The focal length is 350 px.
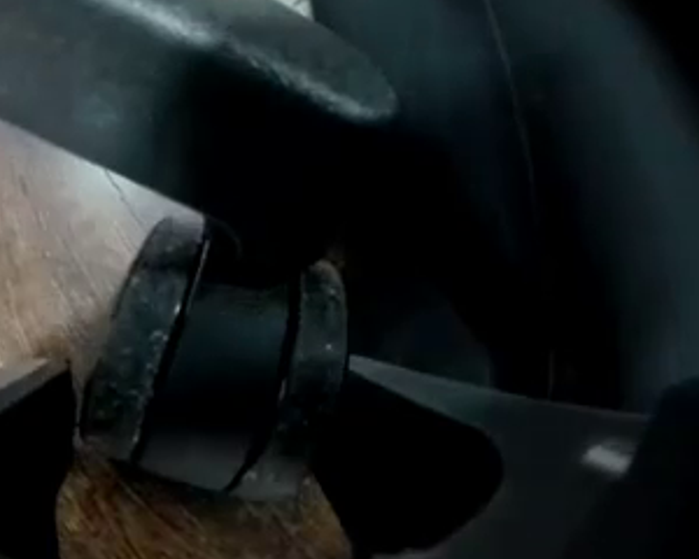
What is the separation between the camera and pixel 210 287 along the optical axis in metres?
0.087

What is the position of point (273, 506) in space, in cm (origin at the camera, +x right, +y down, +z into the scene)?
(-1.7, 6.9, 10.2)

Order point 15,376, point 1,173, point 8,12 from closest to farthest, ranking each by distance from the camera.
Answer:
point 8,12, point 15,376, point 1,173

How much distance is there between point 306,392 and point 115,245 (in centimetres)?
8.4

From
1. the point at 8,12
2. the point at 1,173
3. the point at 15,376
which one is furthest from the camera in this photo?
the point at 1,173

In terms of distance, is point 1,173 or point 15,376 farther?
point 1,173

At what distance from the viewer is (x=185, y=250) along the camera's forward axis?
0.088 metres

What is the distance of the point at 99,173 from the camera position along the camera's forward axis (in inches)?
4.57

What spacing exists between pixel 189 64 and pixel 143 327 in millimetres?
63

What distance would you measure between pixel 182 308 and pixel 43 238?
0.071 meters

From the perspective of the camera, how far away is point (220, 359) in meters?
0.085

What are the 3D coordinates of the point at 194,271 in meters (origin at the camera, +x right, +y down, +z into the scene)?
(-0.039, -0.001, 0.087)

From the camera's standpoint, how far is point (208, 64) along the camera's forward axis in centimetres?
4.0

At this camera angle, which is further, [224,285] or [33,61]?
[224,285]

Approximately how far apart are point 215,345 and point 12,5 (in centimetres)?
8.4

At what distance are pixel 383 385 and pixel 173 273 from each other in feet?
0.193

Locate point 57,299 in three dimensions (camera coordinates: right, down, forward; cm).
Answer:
(-9.3, 1.2, 9.0)

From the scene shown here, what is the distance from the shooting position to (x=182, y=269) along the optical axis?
8.5 centimetres

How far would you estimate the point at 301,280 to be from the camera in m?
0.101

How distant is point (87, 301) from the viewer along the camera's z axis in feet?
0.313

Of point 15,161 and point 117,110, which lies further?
point 15,161

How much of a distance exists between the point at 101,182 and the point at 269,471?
0.124m

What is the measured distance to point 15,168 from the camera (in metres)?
0.095
